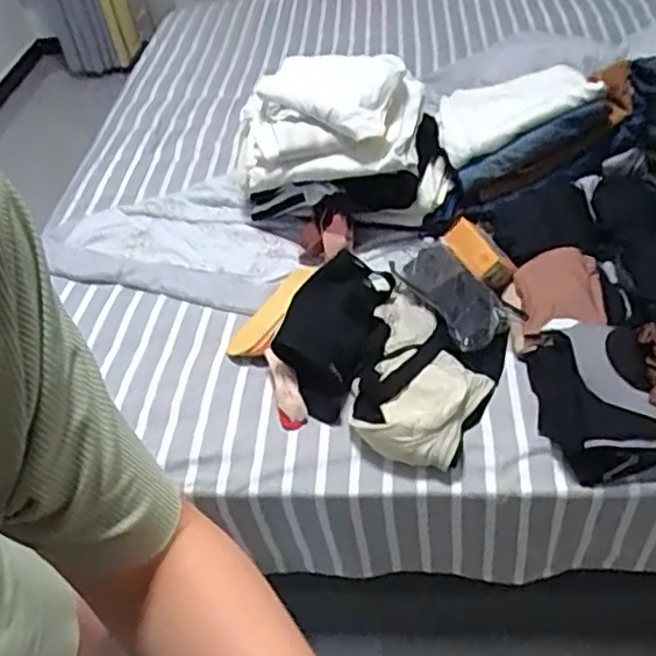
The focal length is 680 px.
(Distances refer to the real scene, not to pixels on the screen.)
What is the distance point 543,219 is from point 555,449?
1.618 ft

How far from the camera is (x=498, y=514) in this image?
87.9 cm

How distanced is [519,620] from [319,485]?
446 millimetres

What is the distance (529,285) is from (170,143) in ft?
3.09

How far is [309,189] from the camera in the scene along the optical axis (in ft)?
3.87

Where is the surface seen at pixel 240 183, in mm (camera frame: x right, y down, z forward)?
(-170, -281, 1311)

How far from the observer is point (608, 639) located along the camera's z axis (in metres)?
1.11

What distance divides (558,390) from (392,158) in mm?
472

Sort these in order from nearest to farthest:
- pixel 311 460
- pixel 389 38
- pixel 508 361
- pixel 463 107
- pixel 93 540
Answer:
pixel 93 540
pixel 311 460
pixel 508 361
pixel 463 107
pixel 389 38

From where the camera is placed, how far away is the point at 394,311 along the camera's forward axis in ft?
3.52

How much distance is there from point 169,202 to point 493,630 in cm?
97.7

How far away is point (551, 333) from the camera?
0.93 meters

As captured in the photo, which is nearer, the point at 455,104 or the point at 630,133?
the point at 630,133

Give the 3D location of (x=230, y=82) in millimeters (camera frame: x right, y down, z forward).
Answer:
(-249, -631, 1732)

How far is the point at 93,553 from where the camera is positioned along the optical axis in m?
0.30

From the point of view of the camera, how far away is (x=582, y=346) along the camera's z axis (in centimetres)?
90.3

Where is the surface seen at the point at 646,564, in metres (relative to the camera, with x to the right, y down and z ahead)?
(0.454, 0.338, 0.965)

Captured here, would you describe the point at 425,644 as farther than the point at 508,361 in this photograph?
Yes

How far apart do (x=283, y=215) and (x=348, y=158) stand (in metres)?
0.21

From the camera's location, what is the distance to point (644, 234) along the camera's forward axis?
1.13 meters

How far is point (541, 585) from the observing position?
1010 millimetres

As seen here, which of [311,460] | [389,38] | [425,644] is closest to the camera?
[311,460]

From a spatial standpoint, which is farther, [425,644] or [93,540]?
[425,644]
